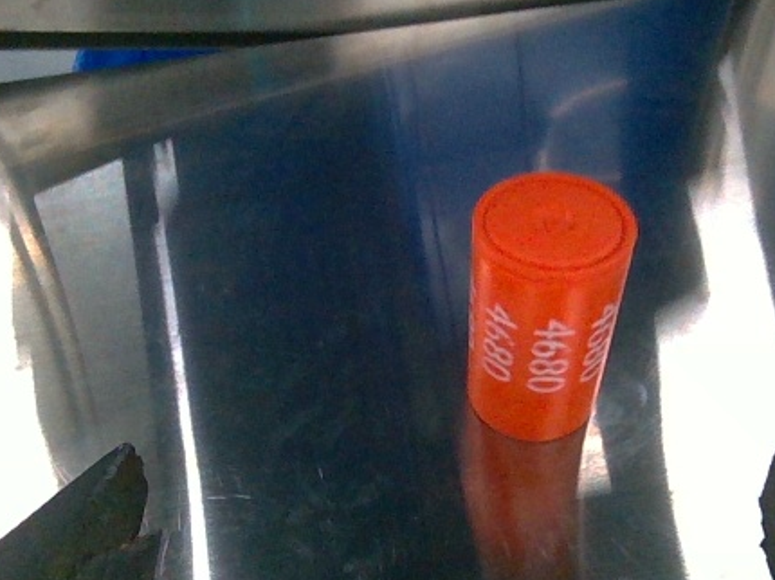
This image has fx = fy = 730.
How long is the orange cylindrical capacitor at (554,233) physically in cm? 9.5
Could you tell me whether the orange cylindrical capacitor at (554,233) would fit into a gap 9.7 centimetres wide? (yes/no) yes
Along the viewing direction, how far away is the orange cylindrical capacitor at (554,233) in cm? 21.8
